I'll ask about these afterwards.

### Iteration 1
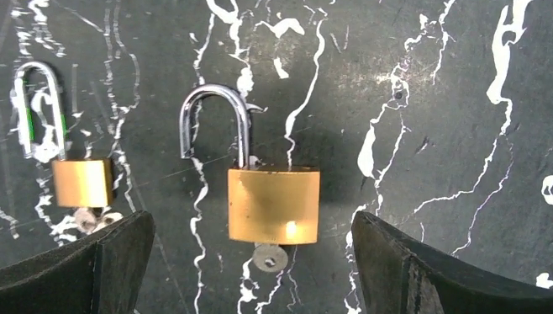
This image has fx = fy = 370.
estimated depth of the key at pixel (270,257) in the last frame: 20.1 centimeters

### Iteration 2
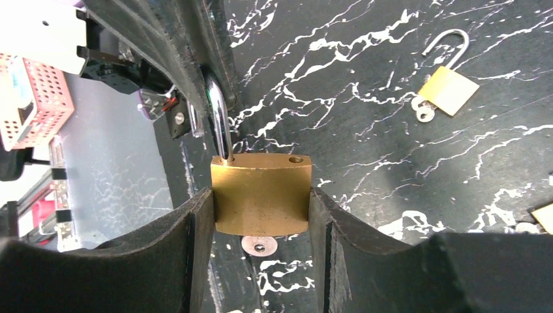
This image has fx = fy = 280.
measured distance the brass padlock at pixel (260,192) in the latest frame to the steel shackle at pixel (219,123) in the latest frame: 3.7 centimeters

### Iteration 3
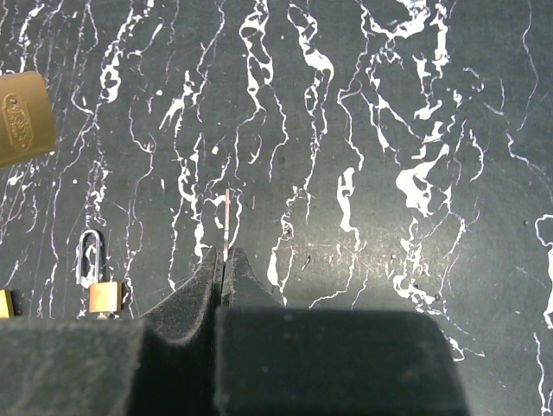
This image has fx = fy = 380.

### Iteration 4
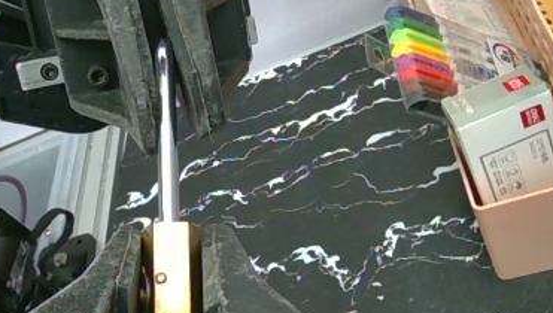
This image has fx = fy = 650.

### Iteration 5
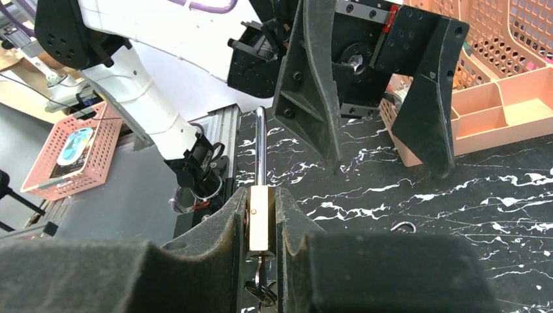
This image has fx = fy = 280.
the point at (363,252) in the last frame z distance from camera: 3.3 centimeters

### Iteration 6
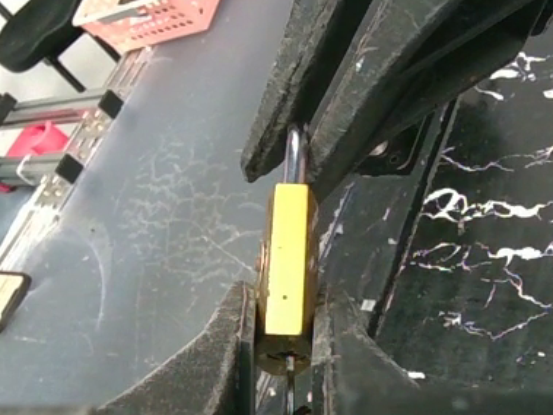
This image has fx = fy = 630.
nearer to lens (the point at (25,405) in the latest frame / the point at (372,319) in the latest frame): the point at (372,319) in the latest frame
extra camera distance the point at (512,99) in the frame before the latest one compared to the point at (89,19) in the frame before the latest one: 15.9 centimeters
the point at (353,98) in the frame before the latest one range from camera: 26.0 centimeters
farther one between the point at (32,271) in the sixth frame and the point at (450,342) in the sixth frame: the point at (32,271) in the sixth frame
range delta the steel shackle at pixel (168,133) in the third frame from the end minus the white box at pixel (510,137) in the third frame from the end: -25.8 centimeters
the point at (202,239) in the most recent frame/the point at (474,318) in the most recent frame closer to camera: the point at (474,318) in the most recent frame
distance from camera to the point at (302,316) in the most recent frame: 11.7 centimeters
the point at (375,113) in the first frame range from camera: 19.2 centimeters
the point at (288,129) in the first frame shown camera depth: 19.6 centimeters
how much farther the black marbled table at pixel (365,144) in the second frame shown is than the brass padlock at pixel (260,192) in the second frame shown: 16.1 centimeters
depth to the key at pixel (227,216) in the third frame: 32.9 centimeters
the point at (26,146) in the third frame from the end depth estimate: 82.7 centimeters
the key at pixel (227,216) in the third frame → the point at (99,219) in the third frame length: 13.3 centimeters
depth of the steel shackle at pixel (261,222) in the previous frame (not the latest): 11.2 centimeters
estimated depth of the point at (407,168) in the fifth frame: 50.6 centimeters
